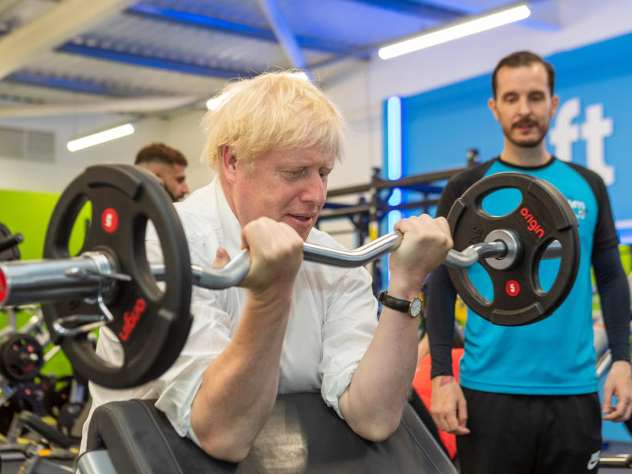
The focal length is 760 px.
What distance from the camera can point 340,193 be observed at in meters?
5.82

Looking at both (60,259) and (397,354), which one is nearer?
(60,259)

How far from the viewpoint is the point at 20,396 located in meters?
5.72

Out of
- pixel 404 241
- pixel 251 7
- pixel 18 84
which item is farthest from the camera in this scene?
pixel 18 84

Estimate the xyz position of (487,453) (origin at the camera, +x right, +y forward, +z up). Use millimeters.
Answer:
(428, 1909, -542)

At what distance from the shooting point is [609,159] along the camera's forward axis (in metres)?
6.41

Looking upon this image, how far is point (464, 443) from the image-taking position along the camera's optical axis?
6.46 ft

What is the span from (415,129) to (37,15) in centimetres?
430

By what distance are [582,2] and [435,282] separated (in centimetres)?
636

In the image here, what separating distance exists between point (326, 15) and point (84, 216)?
154 inches

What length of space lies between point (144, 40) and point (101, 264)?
8708mm

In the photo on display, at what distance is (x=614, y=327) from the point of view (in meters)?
2.12

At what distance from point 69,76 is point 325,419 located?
988cm

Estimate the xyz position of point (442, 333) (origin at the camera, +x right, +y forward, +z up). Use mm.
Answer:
(333, 2005, -255)

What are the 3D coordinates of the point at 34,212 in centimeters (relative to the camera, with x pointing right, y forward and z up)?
(-342, 914, 30)

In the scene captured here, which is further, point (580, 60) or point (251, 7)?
point (251, 7)

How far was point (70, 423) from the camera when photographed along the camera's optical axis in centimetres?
545

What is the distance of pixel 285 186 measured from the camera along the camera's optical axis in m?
1.35

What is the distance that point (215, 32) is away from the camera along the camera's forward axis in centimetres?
887

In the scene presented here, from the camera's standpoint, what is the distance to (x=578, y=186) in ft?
6.72

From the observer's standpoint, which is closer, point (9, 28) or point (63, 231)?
point (63, 231)

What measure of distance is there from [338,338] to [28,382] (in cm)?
474

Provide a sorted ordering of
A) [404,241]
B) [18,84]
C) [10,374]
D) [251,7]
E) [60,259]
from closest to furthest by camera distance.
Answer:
[60,259]
[404,241]
[10,374]
[251,7]
[18,84]
